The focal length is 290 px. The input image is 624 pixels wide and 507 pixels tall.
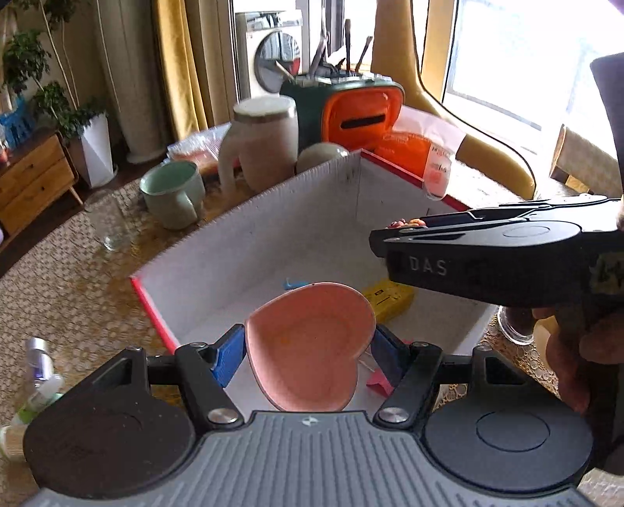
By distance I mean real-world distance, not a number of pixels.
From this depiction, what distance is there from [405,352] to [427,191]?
21.4 centimetres

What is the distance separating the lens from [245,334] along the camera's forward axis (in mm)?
134

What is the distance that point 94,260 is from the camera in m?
0.344

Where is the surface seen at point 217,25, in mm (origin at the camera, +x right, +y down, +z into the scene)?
(-468, -1190, 1077)

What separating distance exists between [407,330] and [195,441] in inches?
10.15

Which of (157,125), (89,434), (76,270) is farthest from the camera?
(157,125)

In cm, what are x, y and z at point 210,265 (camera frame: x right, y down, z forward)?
(-8.7, 0.5, 24.8)

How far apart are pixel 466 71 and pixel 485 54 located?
258 millimetres

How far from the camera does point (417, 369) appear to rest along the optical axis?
79 millimetres

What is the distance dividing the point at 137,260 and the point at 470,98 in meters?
2.615

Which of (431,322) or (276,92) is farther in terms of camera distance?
(276,92)

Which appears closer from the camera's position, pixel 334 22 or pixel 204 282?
pixel 204 282

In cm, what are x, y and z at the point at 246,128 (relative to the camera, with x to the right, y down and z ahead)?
(-7.9, -16.4, 33.6)

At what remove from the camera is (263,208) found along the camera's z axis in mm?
260

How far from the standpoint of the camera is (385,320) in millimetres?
269

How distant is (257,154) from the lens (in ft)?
1.189

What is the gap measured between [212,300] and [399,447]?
252 millimetres

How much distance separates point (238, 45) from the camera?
4.124 ft

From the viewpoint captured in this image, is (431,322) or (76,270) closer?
(431,322)

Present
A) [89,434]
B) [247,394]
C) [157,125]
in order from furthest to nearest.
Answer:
[157,125] > [247,394] > [89,434]

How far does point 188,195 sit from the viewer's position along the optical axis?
33.7cm

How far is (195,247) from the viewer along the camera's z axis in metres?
0.226

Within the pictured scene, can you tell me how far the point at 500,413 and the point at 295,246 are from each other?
0.283 meters
